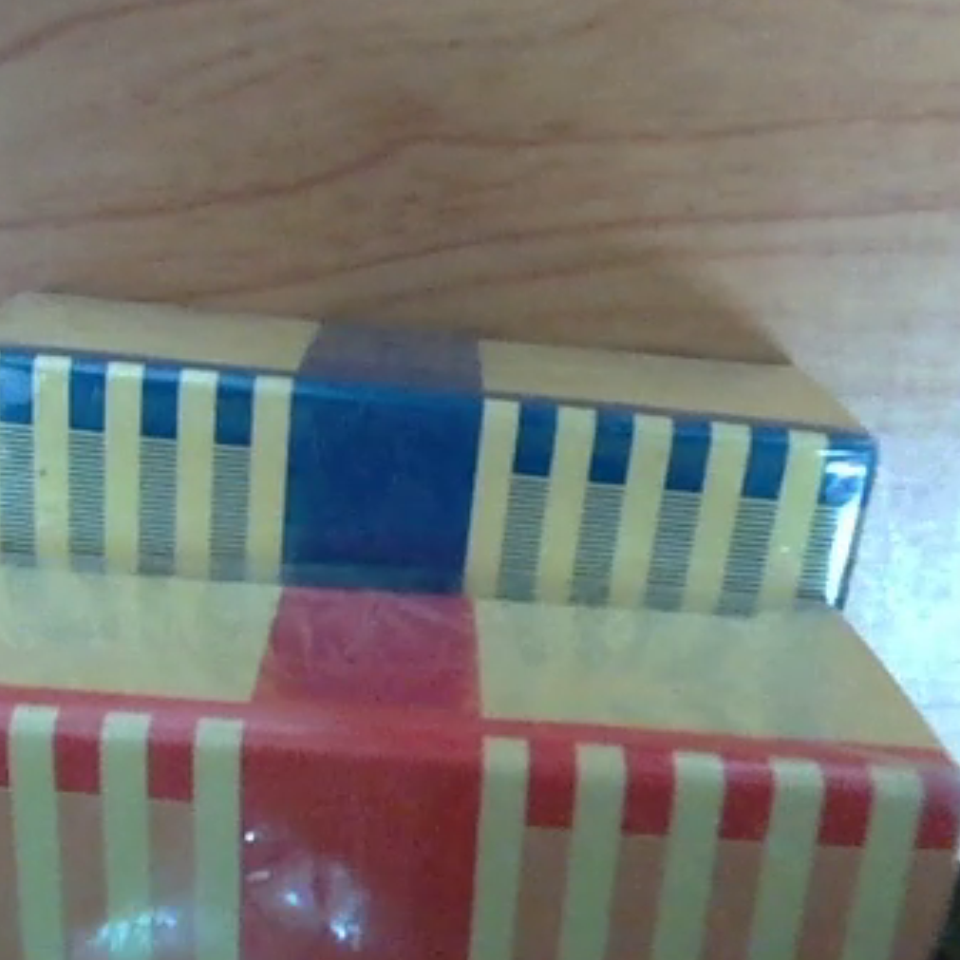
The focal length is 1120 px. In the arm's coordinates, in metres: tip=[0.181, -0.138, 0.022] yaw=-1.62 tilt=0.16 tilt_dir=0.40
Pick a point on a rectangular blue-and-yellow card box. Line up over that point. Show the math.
Rectangular blue-and-yellow card box: at (141, 440)
Going straight down, the gripper lands at: (356, 834)
Gap right in the picture ~ -0.014 m
Gap up in the picture ~ 0.038 m
Picture right, in the arm's axes = (cos(yaw), sin(yaw)) = (cos(-1.62), sin(-1.62)) = (-0.049, -0.999)
Picture up, in the arm's axes = (-sin(yaw), cos(yaw)) = (0.999, -0.049)
Move = gap right * picture right + gap up * picture up = -0.014 * (-0.049, -0.999) + 0.038 * (0.999, -0.049) = (0.039, 0.012) m
New position = tip + move = (0.181, -0.138) + (0.039, 0.012) = (0.220, -0.126) m
Distance to move = sqrt(0.039**2 + 0.012**2) = 0.041 m
Lined up before the move (within 0.02 m)? 0.041 >= 0.02, so no
